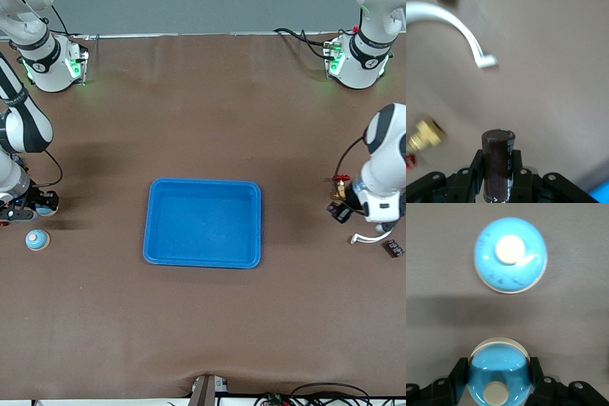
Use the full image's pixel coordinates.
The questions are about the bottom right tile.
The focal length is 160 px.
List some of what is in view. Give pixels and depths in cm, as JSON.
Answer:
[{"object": "blue bell", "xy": [498, 372], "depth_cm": 13.1}]

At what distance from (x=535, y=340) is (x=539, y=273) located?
0.069 metres

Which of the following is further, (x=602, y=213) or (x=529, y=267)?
(x=602, y=213)

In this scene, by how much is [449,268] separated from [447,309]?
0.039 m

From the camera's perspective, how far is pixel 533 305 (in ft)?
0.521

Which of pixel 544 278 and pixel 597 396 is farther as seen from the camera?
pixel 544 278

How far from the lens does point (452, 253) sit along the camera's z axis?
6.12 inches

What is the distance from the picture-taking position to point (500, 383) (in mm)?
127

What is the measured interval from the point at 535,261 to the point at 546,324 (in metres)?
0.067

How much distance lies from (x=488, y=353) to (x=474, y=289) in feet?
0.200

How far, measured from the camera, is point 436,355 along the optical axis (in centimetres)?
16.7

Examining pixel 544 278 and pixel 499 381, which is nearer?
pixel 499 381

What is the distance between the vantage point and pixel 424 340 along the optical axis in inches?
6.53

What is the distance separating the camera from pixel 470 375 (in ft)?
0.459

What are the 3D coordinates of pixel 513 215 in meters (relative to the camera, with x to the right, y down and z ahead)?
(0.005, -0.082, 0.150)

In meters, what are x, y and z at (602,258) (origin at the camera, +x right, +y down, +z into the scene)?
(0.089, -0.043, 0.152)

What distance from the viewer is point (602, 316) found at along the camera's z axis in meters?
0.158

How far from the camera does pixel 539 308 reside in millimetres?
159
